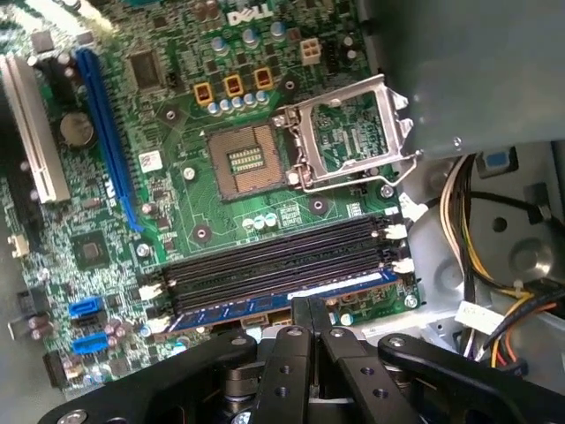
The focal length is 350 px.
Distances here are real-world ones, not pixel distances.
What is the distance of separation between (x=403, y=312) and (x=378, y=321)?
1.9 cm

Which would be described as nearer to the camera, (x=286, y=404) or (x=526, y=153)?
(x=286, y=404)

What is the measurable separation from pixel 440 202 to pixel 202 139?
0.151 meters

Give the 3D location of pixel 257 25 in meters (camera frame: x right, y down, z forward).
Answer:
(-0.016, -0.114, 0.207)

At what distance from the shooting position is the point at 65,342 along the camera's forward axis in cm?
22.5

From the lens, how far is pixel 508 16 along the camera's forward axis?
0.102 metres

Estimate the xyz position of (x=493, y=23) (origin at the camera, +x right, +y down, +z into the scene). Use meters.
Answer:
(0.066, -0.061, 0.109)

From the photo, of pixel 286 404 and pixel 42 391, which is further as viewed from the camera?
pixel 42 391

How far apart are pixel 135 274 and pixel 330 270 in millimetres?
124

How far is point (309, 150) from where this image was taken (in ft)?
0.677

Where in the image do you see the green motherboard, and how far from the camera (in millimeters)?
[177, 132], 214 millimeters

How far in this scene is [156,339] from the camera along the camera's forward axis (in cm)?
22.4

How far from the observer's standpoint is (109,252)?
0.722 ft

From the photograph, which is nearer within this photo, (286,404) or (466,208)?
(286,404)

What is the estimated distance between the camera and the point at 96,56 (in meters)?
0.209

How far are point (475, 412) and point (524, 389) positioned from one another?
13 mm

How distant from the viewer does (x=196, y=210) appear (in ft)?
0.714

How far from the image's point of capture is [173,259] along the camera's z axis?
0.220 m

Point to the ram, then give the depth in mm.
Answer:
(282, 299), 205 mm
